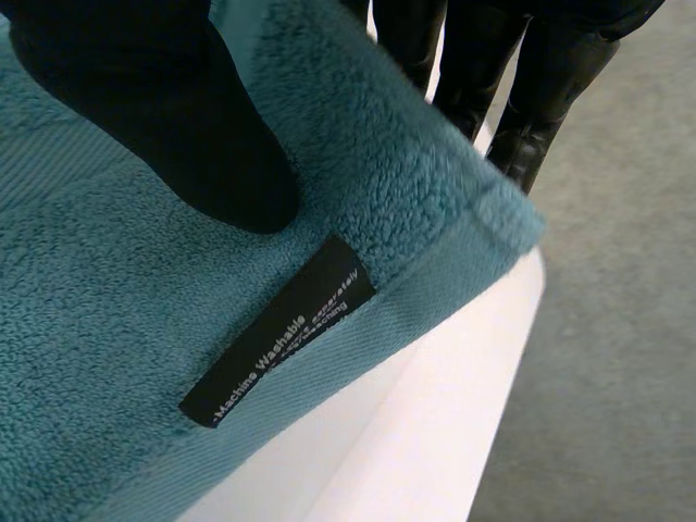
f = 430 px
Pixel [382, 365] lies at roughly 276 millimeters from the camera.
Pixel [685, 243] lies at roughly 521 millimeters from the camera.
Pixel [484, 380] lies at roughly 384 millimeters from the camera.
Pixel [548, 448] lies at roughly 755 millimeters from the camera.
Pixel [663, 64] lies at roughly 464 millimeters from the camera.
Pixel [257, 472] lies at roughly 191 millimeters from the camera.
